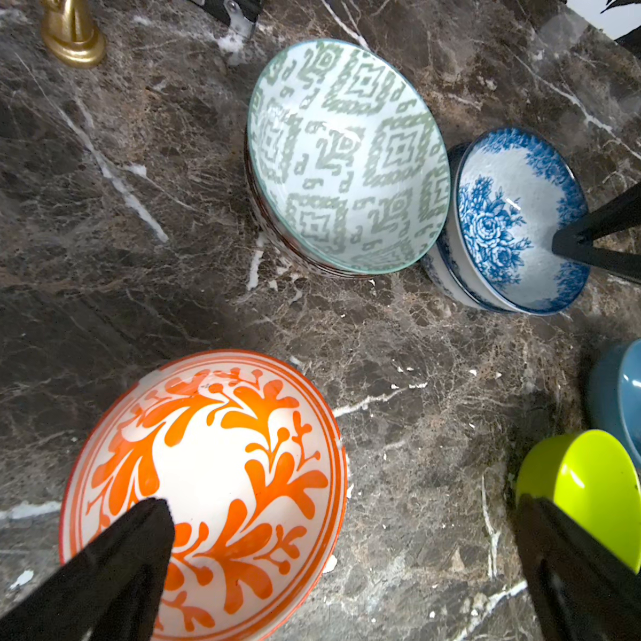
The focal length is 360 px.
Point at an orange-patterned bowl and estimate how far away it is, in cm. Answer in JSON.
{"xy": [221, 437], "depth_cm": 19.4}
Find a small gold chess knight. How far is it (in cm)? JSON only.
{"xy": [76, 41], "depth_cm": 19.0}
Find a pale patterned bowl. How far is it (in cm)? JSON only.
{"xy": [346, 145], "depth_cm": 23.1}
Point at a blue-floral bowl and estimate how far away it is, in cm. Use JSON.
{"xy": [517, 192], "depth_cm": 27.0}
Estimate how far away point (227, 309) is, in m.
0.219
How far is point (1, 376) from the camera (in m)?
0.169
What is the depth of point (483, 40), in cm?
37.6
